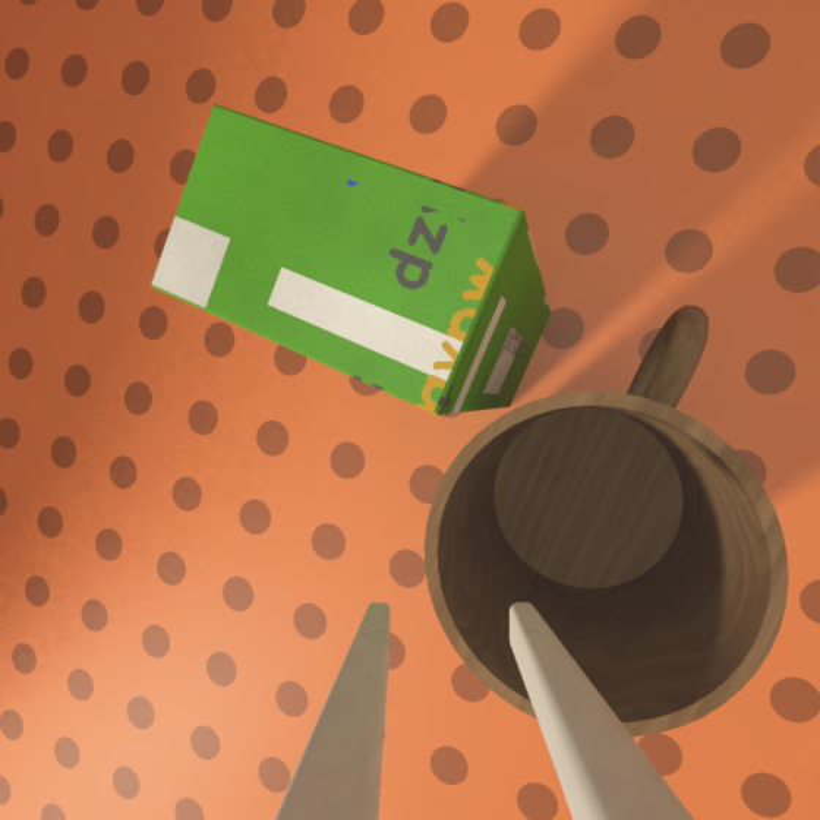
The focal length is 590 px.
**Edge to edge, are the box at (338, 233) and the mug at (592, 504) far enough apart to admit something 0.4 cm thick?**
yes

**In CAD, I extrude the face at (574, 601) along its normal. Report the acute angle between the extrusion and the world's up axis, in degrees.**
approx. 89°

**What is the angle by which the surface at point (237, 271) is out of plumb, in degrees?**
approx. 90°

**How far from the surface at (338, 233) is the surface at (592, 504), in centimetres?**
approx. 18.9 cm

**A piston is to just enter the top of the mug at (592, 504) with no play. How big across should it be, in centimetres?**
approx. 8.9 cm

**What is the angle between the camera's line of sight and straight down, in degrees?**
approx. 16°

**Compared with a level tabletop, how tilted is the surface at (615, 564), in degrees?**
approx. 0°

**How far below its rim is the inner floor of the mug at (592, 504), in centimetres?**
approx. 11.4 cm

